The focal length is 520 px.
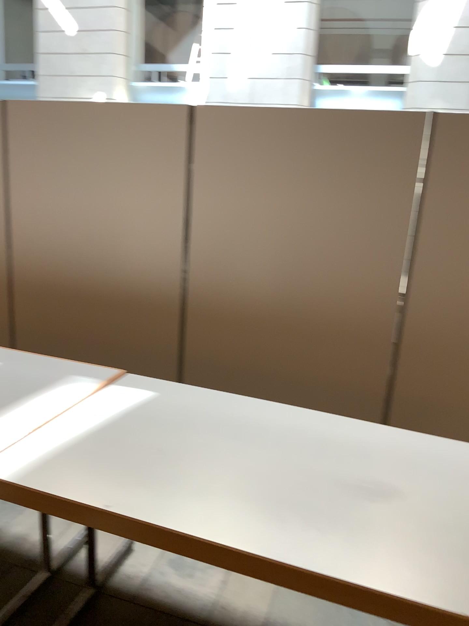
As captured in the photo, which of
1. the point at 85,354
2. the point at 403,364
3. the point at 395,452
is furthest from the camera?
the point at 85,354

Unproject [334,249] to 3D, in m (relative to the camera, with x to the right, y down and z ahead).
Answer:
(0.54, -0.30, 2.75)

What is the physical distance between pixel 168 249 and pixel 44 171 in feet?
3.07

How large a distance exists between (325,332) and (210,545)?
5.83 feet

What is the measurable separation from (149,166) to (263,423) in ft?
5.74

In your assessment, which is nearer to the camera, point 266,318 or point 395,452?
point 395,452

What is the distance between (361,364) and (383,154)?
1104 mm

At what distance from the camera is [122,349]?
3.28 metres

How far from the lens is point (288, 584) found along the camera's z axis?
4.05 feet

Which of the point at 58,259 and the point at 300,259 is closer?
the point at 300,259

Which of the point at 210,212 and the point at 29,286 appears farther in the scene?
the point at 29,286

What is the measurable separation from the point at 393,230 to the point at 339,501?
162 cm

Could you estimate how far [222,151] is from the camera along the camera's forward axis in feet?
9.26

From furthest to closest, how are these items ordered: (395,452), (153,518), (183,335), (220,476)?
(183,335), (395,452), (220,476), (153,518)

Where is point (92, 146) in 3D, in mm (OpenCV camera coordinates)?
(-825, -933, 3045)

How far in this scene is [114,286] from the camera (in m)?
3.19

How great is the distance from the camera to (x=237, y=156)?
9.20ft

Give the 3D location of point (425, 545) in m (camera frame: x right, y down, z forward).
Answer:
(0.47, 0.58, 1.26)

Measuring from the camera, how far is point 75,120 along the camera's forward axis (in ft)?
10.0

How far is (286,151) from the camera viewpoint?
2.72 m

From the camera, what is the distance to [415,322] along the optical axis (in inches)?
107

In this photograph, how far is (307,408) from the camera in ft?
9.65

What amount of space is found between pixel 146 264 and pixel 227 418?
1473 millimetres
